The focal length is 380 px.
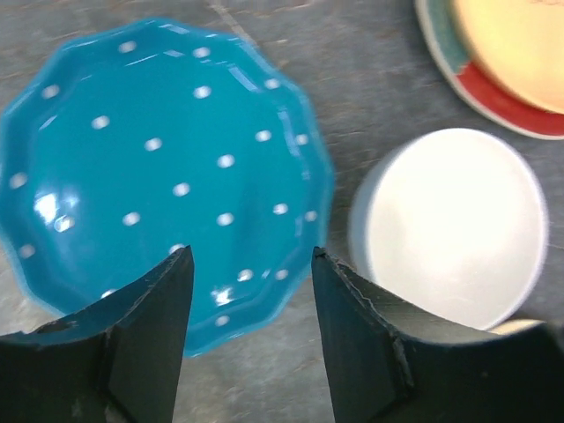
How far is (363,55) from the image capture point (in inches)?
10.75

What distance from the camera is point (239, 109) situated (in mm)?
240

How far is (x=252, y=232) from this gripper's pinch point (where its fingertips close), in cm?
9.7

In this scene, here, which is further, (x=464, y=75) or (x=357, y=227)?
(x=464, y=75)

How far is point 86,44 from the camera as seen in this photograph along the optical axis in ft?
0.671

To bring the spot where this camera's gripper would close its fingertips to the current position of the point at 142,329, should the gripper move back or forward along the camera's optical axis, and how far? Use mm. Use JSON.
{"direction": "back", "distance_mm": 68}

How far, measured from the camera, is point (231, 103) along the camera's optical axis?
0.784 ft

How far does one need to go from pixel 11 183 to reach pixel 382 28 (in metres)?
0.261

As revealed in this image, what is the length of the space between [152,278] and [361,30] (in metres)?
0.241

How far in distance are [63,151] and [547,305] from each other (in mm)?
374

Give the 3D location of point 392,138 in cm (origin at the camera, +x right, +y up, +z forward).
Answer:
(7.9, 5.2, 28.0)

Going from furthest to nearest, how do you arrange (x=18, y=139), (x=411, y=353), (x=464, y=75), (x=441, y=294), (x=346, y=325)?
(x=464, y=75) > (x=441, y=294) > (x=18, y=139) > (x=346, y=325) > (x=411, y=353)

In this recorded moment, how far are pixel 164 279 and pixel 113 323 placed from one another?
0.030 m

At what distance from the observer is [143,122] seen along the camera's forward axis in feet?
0.741

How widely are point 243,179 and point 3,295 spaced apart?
0.162m

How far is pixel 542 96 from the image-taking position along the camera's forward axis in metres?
0.274

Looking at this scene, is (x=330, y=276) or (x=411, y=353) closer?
(x=411, y=353)

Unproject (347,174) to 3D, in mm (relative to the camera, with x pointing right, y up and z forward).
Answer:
(46, 26, 272)

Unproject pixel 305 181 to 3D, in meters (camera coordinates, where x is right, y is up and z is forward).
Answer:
(0.015, 0.019, 0.251)

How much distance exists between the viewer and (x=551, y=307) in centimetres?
31.9

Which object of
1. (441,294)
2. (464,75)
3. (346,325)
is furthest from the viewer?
(464,75)

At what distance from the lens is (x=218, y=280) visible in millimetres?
240

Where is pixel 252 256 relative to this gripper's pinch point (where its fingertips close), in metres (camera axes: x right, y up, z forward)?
(-0.008, -0.012, 0.096)

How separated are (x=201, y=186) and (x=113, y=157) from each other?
0.055 metres

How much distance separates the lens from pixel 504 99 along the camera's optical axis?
0.278 metres

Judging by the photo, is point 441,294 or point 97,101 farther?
point 441,294

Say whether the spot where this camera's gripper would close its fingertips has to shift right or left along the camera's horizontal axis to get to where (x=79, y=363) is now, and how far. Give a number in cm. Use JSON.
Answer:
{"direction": "left", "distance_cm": 1.7}
